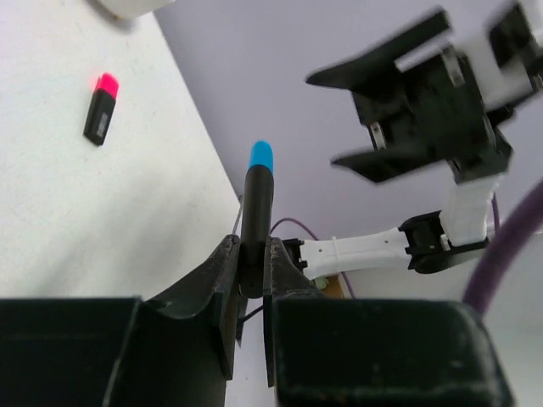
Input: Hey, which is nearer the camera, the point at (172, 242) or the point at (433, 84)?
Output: The point at (433, 84).
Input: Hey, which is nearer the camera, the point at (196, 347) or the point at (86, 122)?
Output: The point at (196, 347).
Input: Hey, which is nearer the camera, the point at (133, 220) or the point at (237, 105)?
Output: The point at (133, 220).
